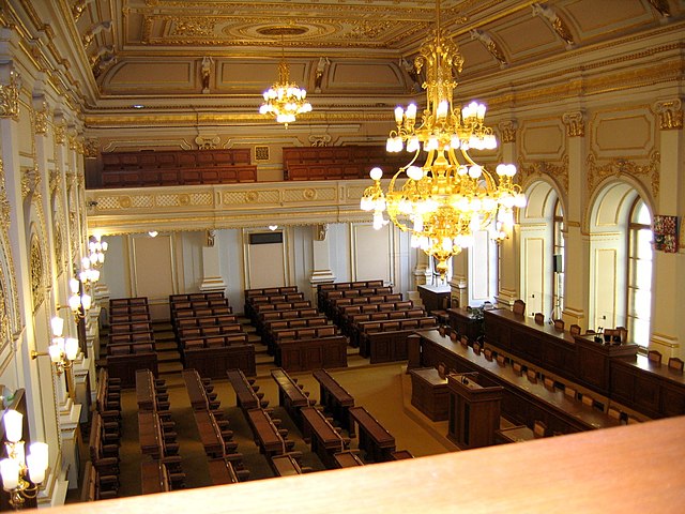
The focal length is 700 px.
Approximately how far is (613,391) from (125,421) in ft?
28.8

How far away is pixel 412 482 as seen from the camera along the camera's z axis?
0.99m

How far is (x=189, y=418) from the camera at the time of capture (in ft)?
43.9

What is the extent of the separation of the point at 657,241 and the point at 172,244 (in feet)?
43.9

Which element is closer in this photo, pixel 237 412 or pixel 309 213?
pixel 237 412

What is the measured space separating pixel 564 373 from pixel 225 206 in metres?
9.39

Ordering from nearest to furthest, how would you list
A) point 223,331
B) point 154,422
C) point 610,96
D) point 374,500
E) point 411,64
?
point 374,500 < point 154,422 < point 610,96 < point 223,331 < point 411,64

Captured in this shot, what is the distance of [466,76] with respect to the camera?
58.0 ft

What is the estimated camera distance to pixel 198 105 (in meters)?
20.1

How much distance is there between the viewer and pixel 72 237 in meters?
12.7

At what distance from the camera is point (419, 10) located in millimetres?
14633

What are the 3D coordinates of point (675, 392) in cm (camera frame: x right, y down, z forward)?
(481, 195, 1012)

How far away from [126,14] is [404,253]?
11.1 meters

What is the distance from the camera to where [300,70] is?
19984mm

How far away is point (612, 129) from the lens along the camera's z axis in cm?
1324

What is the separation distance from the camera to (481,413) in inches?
416

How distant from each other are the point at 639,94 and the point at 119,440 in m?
10.8

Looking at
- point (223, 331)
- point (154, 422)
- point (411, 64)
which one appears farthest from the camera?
point (411, 64)

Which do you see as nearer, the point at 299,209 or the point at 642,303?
the point at 642,303

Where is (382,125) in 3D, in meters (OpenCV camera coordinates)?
(1.26, -4.11, 22.00)

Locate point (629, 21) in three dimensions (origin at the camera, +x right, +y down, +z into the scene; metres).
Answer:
(4.96, -4.05, 12.12)

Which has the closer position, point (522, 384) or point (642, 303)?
point (522, 384)

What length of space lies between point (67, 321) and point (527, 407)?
23.8 ft
